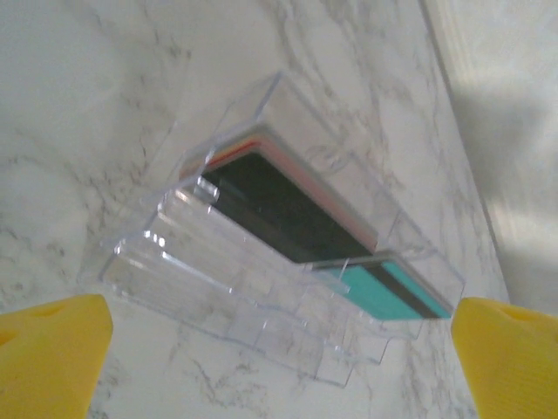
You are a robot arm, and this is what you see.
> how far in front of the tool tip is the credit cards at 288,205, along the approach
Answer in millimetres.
60 millimetres
